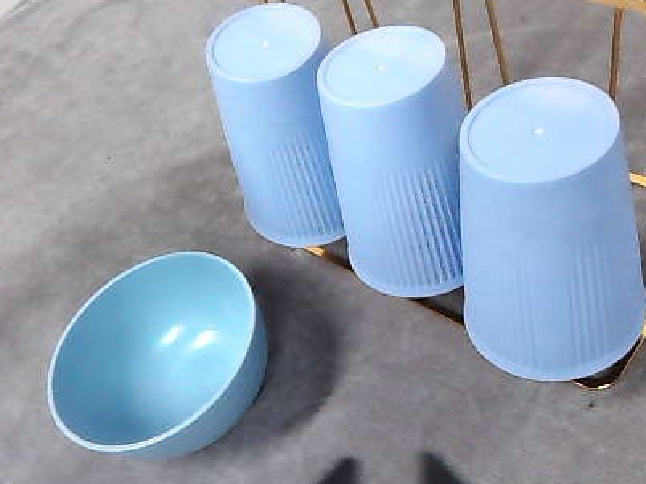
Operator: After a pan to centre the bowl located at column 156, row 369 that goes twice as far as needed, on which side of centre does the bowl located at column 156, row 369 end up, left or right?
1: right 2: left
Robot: 1
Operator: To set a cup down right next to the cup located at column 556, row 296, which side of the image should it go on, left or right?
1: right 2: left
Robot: 1
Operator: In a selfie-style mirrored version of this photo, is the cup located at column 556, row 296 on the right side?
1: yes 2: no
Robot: 2
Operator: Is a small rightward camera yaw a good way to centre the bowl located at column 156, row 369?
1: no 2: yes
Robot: 1
